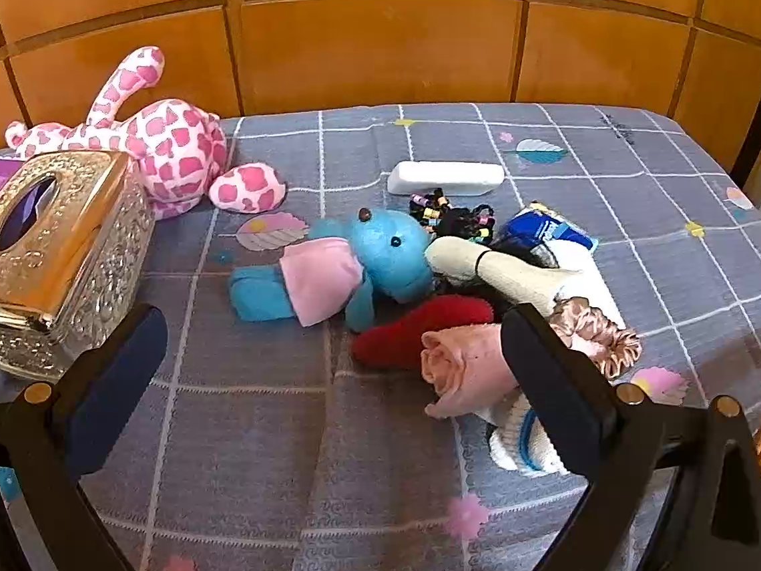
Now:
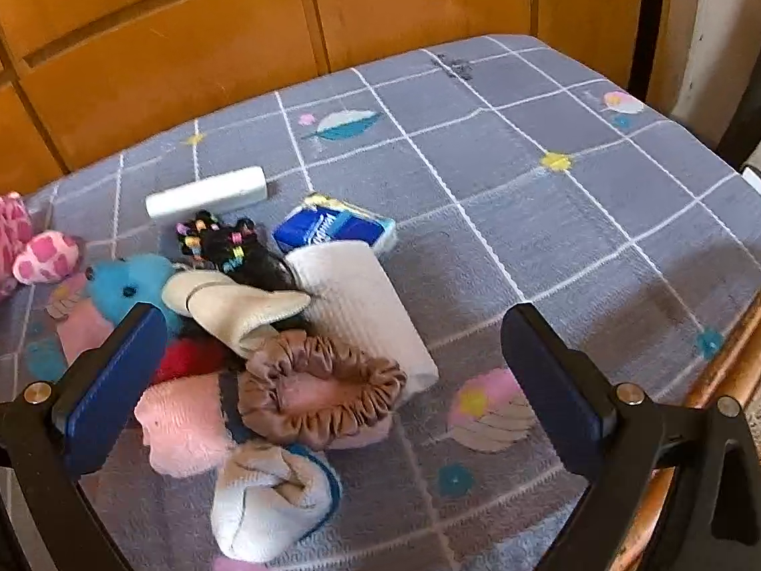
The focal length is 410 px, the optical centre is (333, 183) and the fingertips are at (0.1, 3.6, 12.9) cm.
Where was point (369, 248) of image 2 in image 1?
[589, 255]
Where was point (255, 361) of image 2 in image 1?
[563, 318]
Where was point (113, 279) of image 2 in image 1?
[385, 227]
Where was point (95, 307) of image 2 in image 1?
[349, 249]
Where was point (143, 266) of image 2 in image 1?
[406, 223]
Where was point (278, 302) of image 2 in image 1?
[563, 278]
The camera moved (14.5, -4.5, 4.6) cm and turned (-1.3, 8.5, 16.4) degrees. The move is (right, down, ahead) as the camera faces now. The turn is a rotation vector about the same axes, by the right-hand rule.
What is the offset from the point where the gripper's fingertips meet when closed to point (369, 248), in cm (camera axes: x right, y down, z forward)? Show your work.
In image 1: (589, 255)
Lens distortion: too large to triangulate
Depth by eye ~ 25.6 cm
Right of the camera = (x - centre x) * depth / focal length = (369 - 333) * 25.6 / 410 = 2.2 cm
Down from the camera = (y - centre y) * depth / focal length = (248 - 183) * 25.6 / 410 = 4.1 cm
Offset = (right, down, depth) - fingertips = (2.2, 4.1, 25.6) - (0.1, 3.6, 12.9) = (2.1, 0.5, 12.7) cm
If I closed now, would that point be between the fingertips? no
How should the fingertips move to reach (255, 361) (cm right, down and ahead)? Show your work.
In image 1: (563, 318)
Lens distortion: too large to triangulate
Depth by eye ~ 16.1 cm
Right of the camera ~ -3.3 cm
Down from the camera ~ 7.6 cm
Offset = (right, down, depth) - fingertips = (-3.3, 7.6, 16.1) - (0.1, 3.6, 12.9) = (-3.4, 4.0, 3.2) cm
If I closed now, would that point be between the fingertips? no
